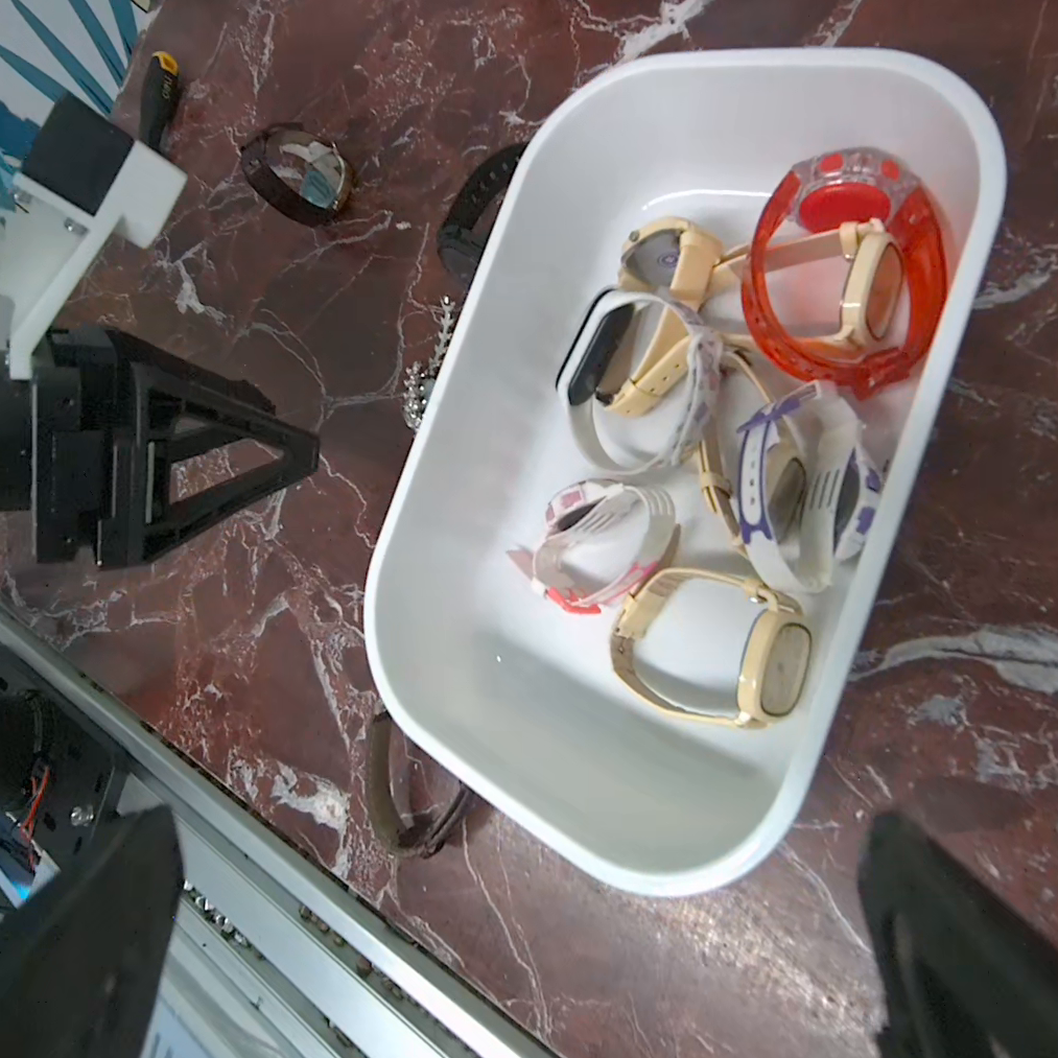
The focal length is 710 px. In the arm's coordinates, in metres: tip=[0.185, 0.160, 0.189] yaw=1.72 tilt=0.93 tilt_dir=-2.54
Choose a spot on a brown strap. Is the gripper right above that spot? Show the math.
Brown strap: pixel (394, 795)
Spot straight below the gripper: (774, 769)
Offset right in the image ~ -0.171 m
Offset up in the image ~ -0.018 m
Image right, in the arm's axes = (cos(yaw), sin(yaw)) = (cos(1.72), sin(1.72)) = (-0.149, 0.989)
Image up, in the arm's axes = (-sin(yaw), cos(yaw)) = (-0.989, -0.149)
Move = offset right * image right + offset up * image up = -0.171 * (-0.149, 0.989) + (-0.018) * (-0.989, -0.149) = (0.043, -0.166) m
Target = tip + move = (0.185, 0.160) + (0.043, -0.166) = (0.228, -0.006) m
Length of the move = sqrt(0.043**2 + (-0.166)**2) = 0.171 m
Lined up (within 0.02 m)? 0.171 >= 0.02, so no
